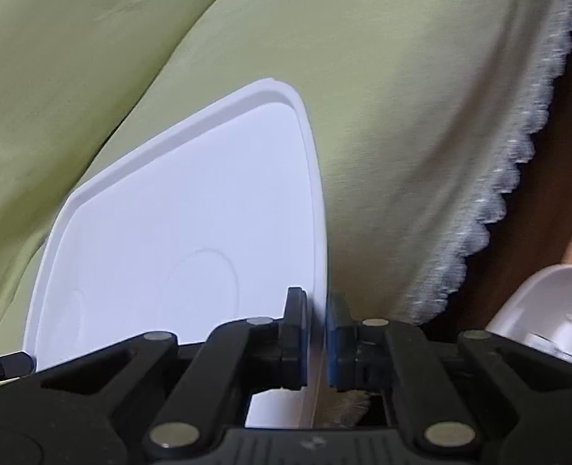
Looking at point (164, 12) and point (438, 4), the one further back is point (164, 12).
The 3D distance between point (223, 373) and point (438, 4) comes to 480 mm.
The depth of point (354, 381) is 97 mm.
